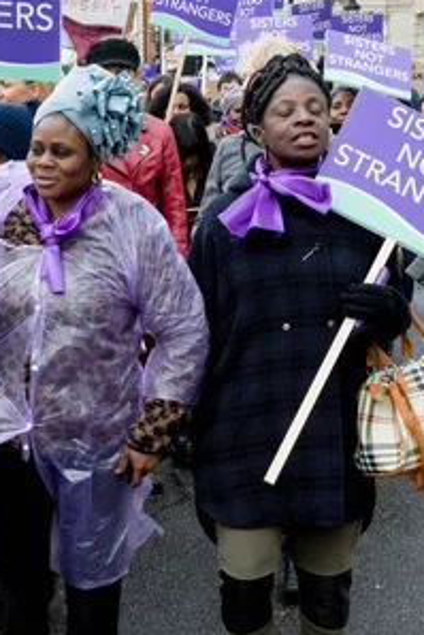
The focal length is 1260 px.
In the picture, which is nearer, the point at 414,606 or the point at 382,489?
the point at 414,606

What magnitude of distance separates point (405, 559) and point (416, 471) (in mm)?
1964

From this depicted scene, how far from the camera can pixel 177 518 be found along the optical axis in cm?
586

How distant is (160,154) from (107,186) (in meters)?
2.82

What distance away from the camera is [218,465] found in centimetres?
342

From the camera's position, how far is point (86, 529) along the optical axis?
11.2 ft

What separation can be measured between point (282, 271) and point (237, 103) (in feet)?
13.1

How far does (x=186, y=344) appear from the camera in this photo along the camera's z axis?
331 centimetres

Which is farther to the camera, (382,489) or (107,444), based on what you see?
(382,489)

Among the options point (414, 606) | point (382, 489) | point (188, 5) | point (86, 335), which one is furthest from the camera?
point (188, 5)

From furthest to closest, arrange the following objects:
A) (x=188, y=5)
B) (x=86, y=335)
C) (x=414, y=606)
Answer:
(x=188, y=5), (x=414, y=606), (x=86, y=335)

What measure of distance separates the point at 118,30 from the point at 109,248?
6.35m

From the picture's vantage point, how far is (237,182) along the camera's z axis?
3539 millimetres

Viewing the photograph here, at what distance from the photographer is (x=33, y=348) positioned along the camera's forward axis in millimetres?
3309

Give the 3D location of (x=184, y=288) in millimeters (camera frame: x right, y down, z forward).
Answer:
(-73, -75, 3308)

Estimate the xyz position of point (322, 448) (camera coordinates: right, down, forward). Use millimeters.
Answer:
(299, 354, 3416)

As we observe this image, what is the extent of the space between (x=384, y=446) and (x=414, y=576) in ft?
6.30

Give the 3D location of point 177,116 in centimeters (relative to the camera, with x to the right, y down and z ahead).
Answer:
(-21, -121, 767)

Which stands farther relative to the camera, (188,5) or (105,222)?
(188,5)

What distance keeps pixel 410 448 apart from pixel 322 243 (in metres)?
0.59

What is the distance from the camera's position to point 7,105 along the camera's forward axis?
4.30 m

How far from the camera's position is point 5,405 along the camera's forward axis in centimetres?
337

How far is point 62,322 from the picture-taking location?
3.28m
